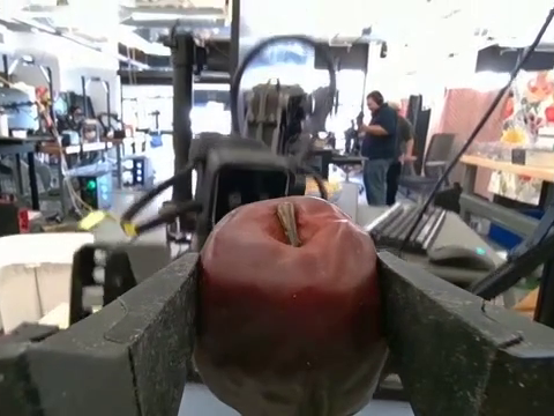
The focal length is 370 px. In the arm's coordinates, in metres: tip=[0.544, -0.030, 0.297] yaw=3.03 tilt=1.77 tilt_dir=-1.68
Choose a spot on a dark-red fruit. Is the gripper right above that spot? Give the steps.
Dark-red fruit: pixel (287, 303)
Going straight down, the gripper lands at: (288, 276)
Error right in the image ≈ -0.002 m
Error up in the image ≈ -0.018 m
Image right, in the arm's axes = (cos(yaw), sin(yaw)) = (cos(3.03), sin(3.03)) = (-0.994, 0.111)
Image up, in the arm's axes = (-sin(yaw), cos(yaw)) = (-0.111, -0.994)
Move = error right × image right + error up × image up = -0.002 × (-0.994, 0.111) + (-0.018) × (-0.111, -0.994) = (0.004, 0.018) m
New position = tip + move = (0.544, -0.030) + (0.004, 0.018) = (0.548, -0.012) m
Distance to move = √(0.004² + 0.018²) = 0.018 m
Lined up (within 0.02 m)? 0.018 < 0.02, so yes
